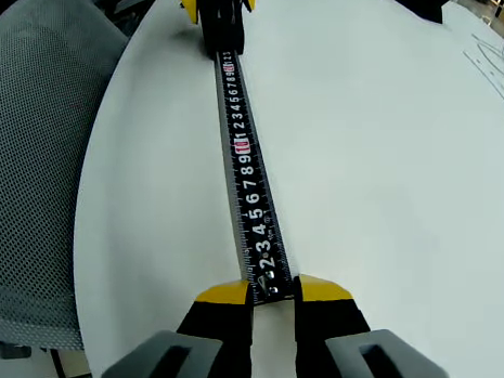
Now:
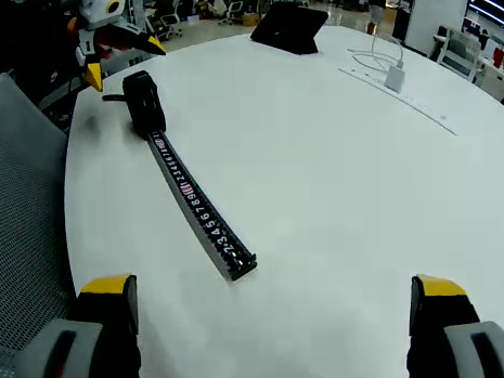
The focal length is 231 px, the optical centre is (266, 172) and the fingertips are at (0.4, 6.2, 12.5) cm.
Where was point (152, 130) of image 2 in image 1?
[223, 50]
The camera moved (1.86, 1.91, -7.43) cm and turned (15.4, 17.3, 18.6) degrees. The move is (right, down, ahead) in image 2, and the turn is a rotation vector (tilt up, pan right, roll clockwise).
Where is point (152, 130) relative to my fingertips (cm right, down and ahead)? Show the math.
Same point in image 1: (223, 50)
Lens distortion: too large to triangulate
Estimated depth ≈ 28.6 cm
Right of the camera ≈ -15.8 cm
Down from the camera ≈ -5.7 cm
Offset = (right, down, depth) - fingertips = (-15.8, -5.7, 28.6) - (0.4, 6.2, 12.5) = (-16.2, -11.9, 16.1) cm
If I closed now, would that point be between the fingertips? no
